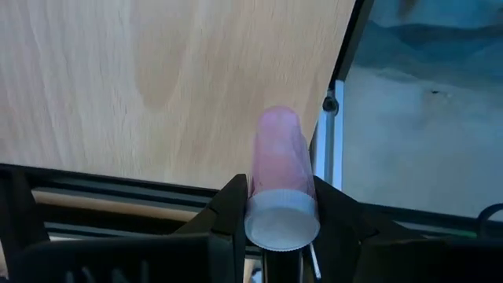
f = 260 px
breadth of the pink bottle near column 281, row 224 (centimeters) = 2.3
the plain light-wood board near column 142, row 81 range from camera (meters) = 0.136
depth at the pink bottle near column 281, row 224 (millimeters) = 81
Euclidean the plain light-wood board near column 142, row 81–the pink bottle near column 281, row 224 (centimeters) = 10.6
